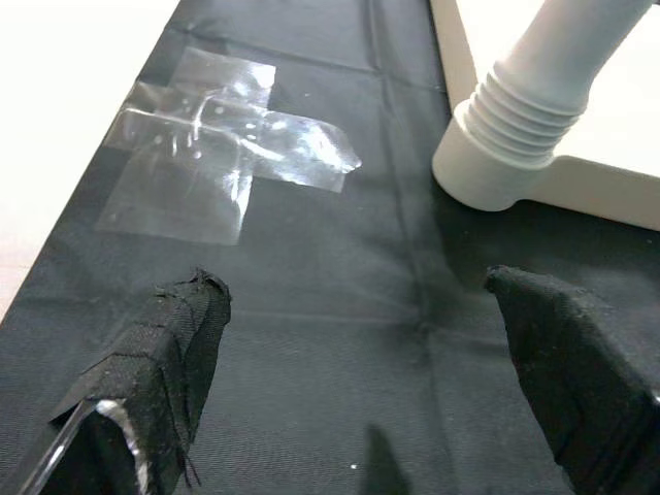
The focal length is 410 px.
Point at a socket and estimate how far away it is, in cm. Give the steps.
Position in the image: (521, 124)
Edges: (495, 61), (580, 117)
Size in pixels = √((580 - 495)² + (117 - 61)²) = 102 px
Physical size ≈ 4.6 cm
Depth = focal length · physical size / size in pixels = 410 · 4.6 / 102 = 18.5 cm
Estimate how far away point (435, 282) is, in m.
0.188
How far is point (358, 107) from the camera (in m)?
0.257
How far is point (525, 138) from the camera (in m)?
0.195
